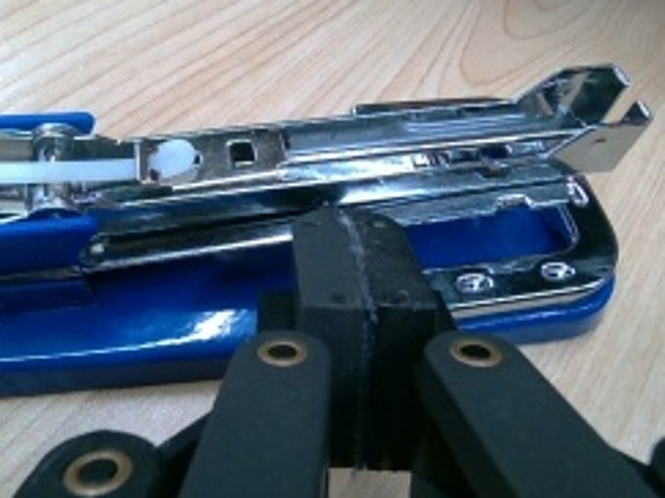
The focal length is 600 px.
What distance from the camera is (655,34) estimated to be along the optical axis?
0.657 feet

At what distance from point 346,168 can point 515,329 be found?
4.8 centimetres

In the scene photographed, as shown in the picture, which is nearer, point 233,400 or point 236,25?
point 233,400

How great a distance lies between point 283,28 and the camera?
175 mm

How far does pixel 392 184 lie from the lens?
0.356ft

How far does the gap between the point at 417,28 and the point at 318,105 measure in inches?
1.91

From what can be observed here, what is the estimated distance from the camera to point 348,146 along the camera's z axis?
10.8 centimetres

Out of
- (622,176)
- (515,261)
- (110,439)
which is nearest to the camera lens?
(110,439)

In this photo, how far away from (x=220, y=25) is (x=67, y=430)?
0.121m

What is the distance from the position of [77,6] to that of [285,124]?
101 millimetres

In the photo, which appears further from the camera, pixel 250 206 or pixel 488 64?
pixel 488 64

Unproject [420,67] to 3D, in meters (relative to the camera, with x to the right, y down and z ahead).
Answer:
(0.025, -0.053, 0.174)

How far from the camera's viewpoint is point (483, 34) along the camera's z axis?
18.8 centimetres

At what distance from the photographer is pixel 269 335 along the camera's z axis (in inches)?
2.80

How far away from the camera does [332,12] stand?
18.3cm

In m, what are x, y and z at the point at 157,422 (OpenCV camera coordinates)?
(-0.032, 0.032, 0.105)

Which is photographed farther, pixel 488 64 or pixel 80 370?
pixel 488 64

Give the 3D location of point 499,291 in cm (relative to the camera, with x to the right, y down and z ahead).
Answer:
(3.1, 0.8, 11.5)

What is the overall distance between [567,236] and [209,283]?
7.3 centimetres

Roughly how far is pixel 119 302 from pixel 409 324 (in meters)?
0.056

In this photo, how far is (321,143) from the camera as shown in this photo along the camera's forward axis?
0.107 m

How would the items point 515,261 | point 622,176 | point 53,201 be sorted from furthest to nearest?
point 622,176
point 515,261
point 53,201

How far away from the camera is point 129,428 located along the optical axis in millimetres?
104
